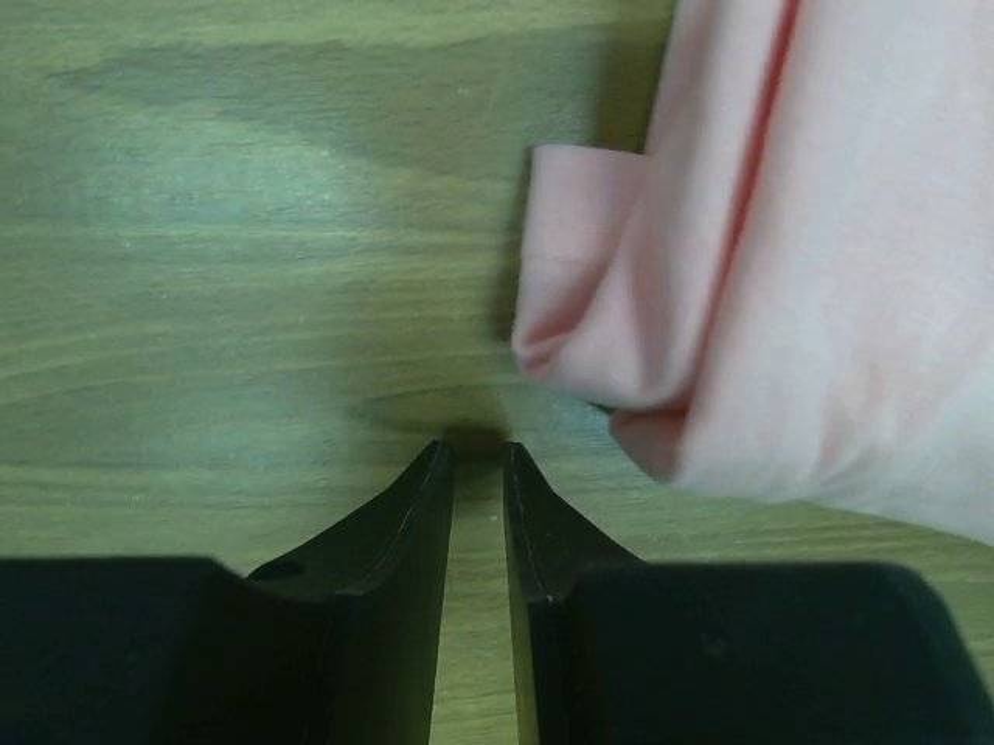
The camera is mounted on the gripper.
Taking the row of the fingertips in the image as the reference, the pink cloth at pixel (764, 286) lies above it.
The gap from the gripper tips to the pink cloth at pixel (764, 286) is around 7.7 cm.
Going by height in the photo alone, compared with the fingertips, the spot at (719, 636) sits lower.
